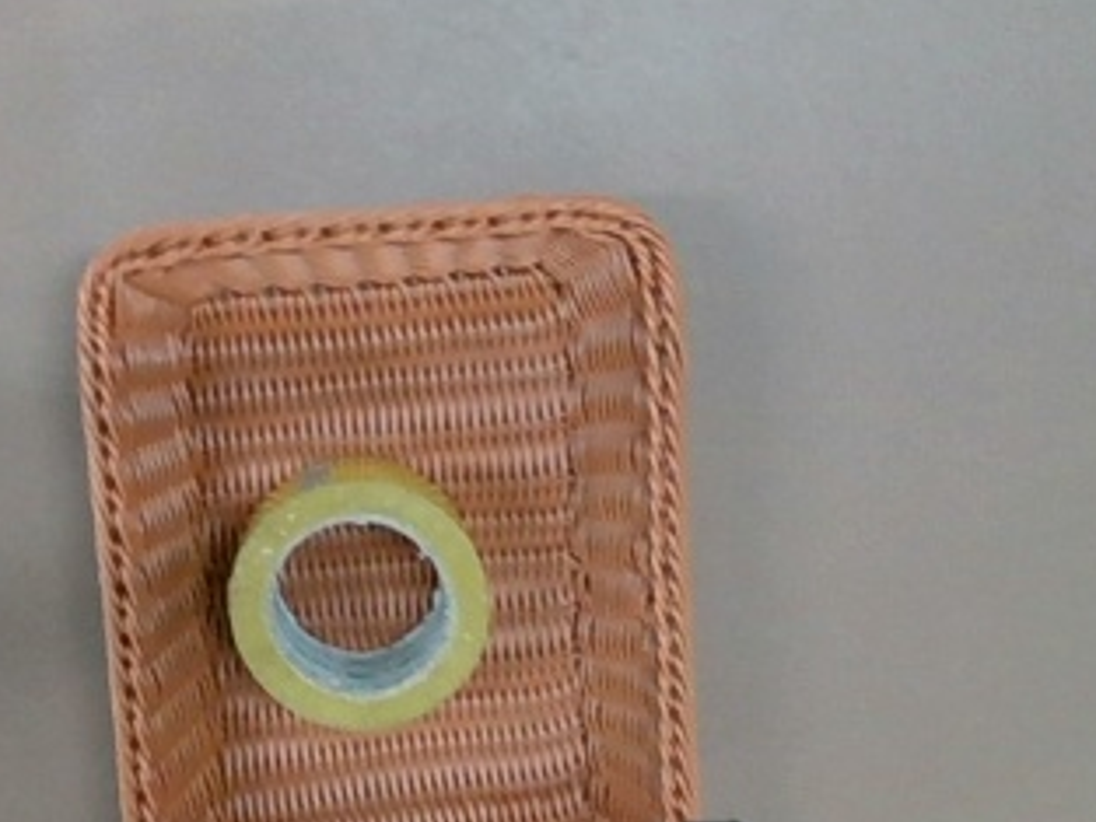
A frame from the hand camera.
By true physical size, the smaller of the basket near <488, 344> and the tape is the tape.
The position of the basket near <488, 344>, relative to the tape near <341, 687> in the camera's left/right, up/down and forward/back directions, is 7 cm to the right, 15 cm up and 2 cm forward.
